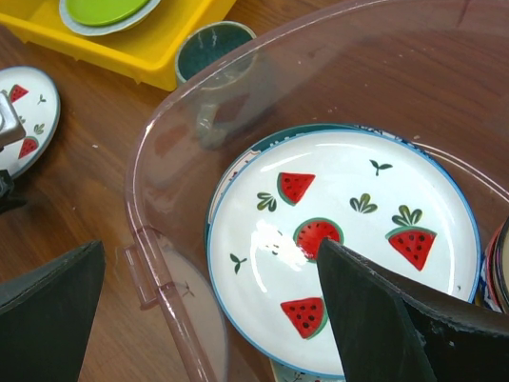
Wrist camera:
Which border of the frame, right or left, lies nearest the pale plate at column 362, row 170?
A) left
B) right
B)
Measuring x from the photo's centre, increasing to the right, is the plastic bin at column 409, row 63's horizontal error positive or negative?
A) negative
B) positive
B)
